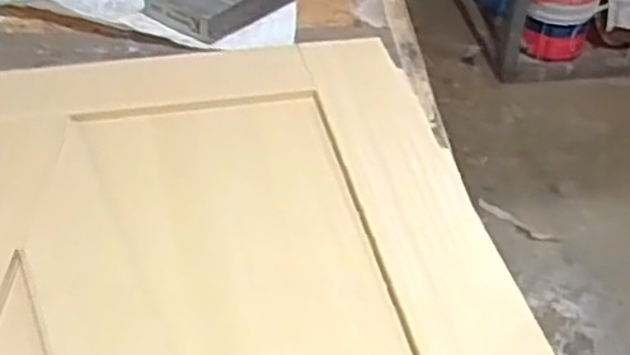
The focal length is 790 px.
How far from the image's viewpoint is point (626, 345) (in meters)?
1.468

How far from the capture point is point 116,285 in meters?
0.329

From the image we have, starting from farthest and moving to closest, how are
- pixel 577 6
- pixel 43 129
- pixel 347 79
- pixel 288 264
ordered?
pixel 577 6 → pixel 347 79 → pixel 43 129 → pixel 288 264

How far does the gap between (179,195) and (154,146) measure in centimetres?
3.8

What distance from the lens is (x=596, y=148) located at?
6.304 feet

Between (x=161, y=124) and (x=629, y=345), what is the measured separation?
1294mm

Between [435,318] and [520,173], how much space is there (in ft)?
5.194

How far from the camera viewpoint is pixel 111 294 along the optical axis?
1.068 feet

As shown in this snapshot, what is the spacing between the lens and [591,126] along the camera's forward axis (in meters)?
1.980

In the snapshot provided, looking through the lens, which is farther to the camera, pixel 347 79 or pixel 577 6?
pixel 577 6

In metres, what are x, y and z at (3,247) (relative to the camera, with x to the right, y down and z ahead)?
(-0.137, 0.031, 0.348)

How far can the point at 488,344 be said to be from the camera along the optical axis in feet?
1.006

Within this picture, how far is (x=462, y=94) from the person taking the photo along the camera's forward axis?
2063 millimetres

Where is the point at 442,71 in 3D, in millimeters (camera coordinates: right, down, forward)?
(348, -289, 2142)

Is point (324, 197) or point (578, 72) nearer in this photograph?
point (324, 197)

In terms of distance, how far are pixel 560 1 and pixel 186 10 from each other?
170.2 cm

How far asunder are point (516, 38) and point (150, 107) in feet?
5.906

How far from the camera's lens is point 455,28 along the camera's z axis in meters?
2.240

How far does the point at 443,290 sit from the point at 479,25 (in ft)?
6.660

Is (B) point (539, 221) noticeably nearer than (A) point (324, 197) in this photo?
No

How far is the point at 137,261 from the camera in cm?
34.2

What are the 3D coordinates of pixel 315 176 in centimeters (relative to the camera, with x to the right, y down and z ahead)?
(0.0, 0.0, 37.9)

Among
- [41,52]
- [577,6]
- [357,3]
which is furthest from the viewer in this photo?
[577,6]
